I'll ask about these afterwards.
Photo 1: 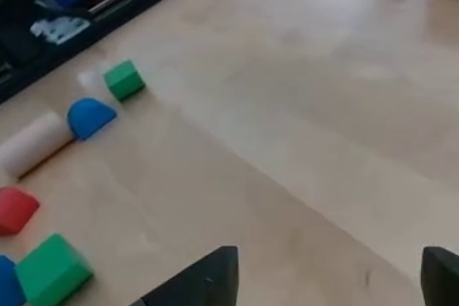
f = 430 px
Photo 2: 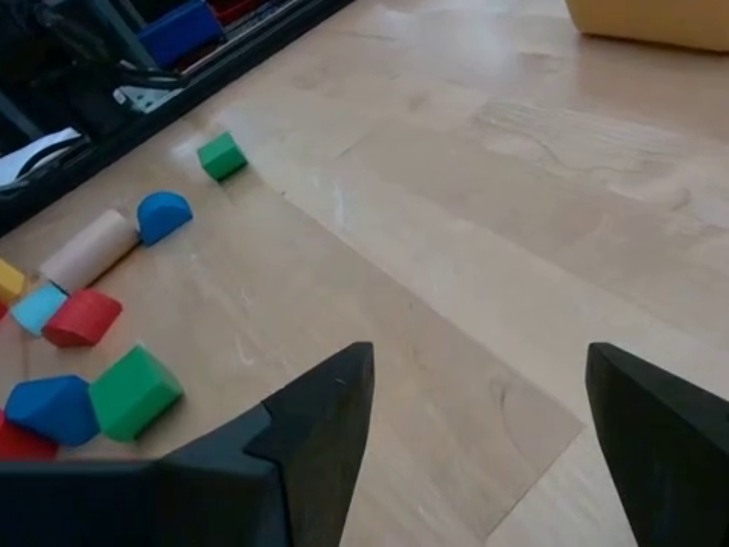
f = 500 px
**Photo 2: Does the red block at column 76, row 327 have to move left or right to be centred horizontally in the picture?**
Right

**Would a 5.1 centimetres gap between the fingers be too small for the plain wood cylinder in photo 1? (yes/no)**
No

